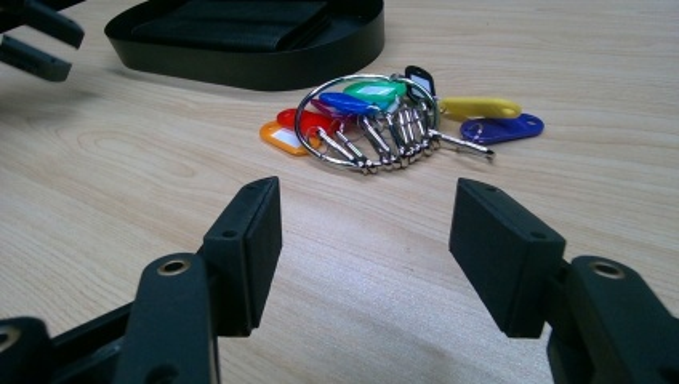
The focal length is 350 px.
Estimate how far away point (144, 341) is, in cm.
5.0
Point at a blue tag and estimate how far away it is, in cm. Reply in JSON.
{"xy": [484, 132], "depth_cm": 19.4}
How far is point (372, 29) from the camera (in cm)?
26.8
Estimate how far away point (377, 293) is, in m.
0.140
